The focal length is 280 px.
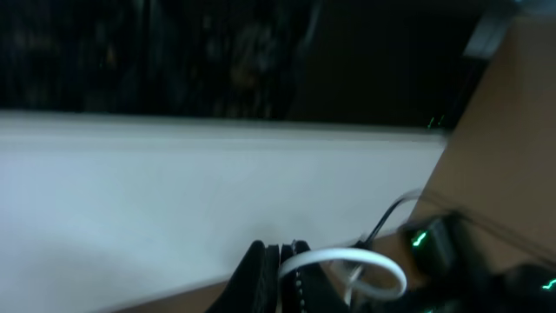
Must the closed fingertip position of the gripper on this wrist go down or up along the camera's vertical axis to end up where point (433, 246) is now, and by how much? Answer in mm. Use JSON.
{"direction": "down", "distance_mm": 60}

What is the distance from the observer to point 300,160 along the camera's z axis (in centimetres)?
61.7

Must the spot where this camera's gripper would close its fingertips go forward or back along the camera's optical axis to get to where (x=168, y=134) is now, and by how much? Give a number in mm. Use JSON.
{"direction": "forward", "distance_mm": 355}

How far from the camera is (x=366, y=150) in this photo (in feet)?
2.389

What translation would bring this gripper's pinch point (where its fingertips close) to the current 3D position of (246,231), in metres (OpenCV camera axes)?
(-0.075, 0.135, 0.540)

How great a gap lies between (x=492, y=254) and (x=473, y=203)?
0.505ft

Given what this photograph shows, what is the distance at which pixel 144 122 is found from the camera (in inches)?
17.52

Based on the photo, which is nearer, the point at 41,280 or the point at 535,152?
the point at 41,280

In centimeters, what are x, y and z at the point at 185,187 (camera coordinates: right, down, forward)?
(-16.8, 5.4, 50.0)

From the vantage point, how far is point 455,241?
289 millimetres

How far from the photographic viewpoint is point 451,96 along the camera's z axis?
0.926 meters

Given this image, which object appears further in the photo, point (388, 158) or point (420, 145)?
point (420, 145)

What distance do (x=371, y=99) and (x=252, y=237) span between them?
47.2cm

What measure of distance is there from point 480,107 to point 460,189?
0.265 metres

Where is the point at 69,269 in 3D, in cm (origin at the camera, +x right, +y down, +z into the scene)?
(-34.6, 18.5, 46.0)

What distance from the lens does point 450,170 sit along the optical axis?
3.061 feet

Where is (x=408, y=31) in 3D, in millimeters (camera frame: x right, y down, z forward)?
(327, -317, 711)

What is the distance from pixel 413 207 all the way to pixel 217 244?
0.767 m

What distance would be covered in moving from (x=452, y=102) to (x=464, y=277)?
0.816 metres

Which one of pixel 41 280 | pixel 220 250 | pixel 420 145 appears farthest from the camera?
pixel 420 145

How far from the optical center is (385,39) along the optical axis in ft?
2.247

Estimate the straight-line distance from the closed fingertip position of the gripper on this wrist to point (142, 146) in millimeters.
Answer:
398

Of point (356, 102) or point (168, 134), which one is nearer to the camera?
point (168, 134)

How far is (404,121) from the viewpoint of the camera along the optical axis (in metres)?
0.870

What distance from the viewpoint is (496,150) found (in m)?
0.817

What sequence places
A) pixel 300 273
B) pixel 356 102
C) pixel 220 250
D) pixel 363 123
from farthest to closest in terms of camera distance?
pixel 363 123 → pixel 356 102 → pixel 220 250 → pixel 300 273

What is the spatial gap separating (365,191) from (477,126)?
1.344ft
